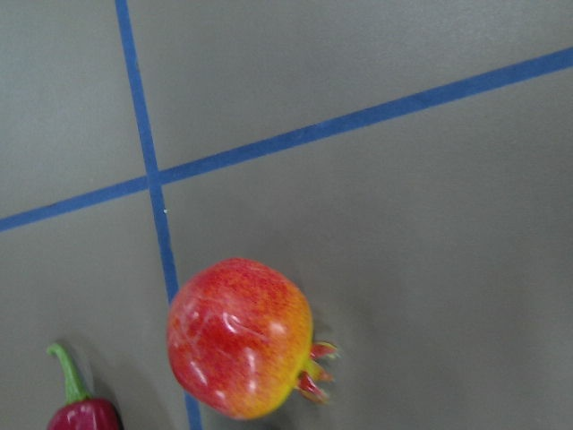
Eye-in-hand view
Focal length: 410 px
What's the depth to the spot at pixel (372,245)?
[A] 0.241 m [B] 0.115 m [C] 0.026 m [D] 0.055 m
A

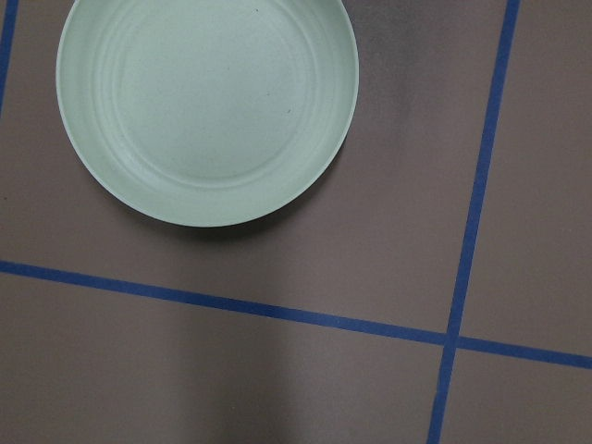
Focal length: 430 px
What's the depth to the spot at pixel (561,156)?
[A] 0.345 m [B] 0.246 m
A

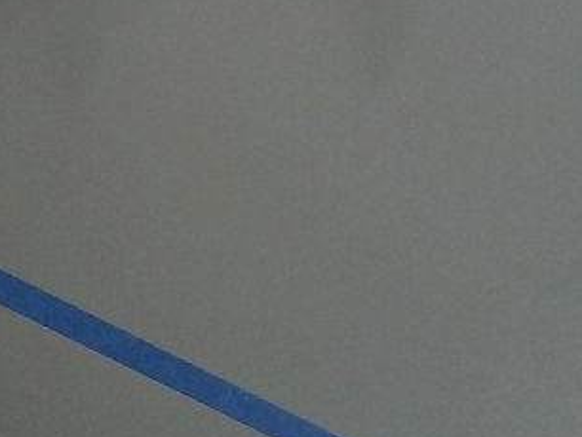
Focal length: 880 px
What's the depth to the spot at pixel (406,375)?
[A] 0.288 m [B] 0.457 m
A

